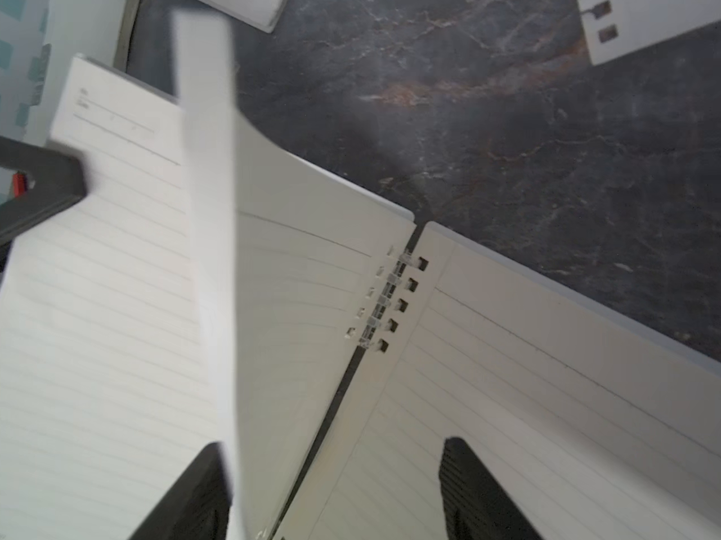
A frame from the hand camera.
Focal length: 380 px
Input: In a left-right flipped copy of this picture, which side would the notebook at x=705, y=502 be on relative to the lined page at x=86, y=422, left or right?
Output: Left
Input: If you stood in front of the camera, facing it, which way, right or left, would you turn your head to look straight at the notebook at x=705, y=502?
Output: Left
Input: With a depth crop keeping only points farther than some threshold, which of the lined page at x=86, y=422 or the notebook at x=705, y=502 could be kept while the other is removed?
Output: The lined page
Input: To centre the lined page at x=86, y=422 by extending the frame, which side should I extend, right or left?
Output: Left
